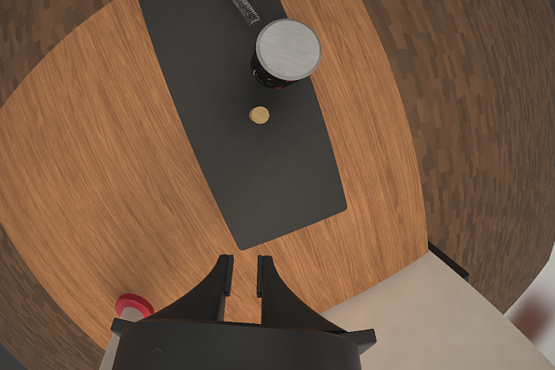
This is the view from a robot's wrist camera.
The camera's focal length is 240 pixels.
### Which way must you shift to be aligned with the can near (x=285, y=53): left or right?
Right

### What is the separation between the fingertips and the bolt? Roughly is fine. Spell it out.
Thirty-three centimetres

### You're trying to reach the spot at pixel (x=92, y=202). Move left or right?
Left

